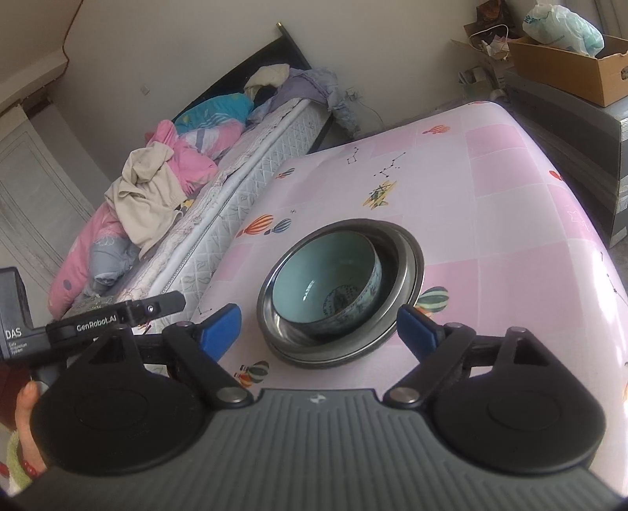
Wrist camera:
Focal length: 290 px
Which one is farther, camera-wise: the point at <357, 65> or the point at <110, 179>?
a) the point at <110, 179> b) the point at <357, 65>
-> a
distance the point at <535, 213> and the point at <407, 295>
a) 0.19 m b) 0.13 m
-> a
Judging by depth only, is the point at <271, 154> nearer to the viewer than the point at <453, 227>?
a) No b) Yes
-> a
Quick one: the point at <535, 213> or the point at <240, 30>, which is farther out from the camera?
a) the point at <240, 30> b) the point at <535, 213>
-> a
